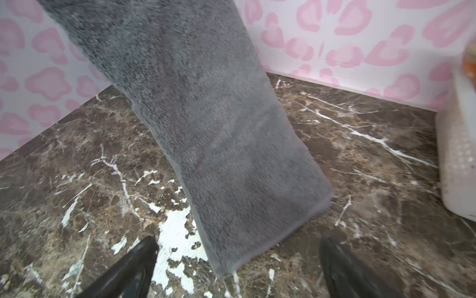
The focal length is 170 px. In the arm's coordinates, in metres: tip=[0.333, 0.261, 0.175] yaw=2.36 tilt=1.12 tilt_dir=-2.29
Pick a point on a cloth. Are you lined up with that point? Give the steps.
Cloth: at (172, 51)
Spot straight below the gripper: (250, 268)
Gap right in the picture ≈ -0.066 m
Gap up in the picture ≈ 0.174 m
Picture right, in the arm's axes = (cos(yaw), sin(yaw)) = (cos(2.36), sin(2.36)) = (-0.710, 0.704)
Picture up, in the arm's axes = (-sin(yaw), cos(yaw)) = (-0.704, -0.710)
Move = gap right · picture right + gap up · picture up = -0.066 · (-0.710, 0.704) + 0.174 · (-0.704, -0.710) = (-0.076, -0.170) m
Target = tip + move = (0.333, 0.261) + (-0.076, -0.170) = (0.257, 0.091) m
Length of the move = √((-0.076)² + (-0.170)²) = 0.186 m
Lined up (within 0.02 m)? 0.186 ≥ 0.02, so no
